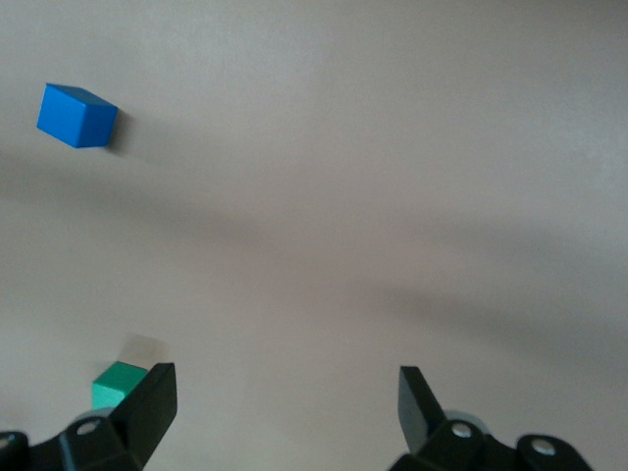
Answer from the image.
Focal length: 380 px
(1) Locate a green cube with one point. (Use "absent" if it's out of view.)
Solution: (118, 385)
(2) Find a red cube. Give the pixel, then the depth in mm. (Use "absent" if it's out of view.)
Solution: absent
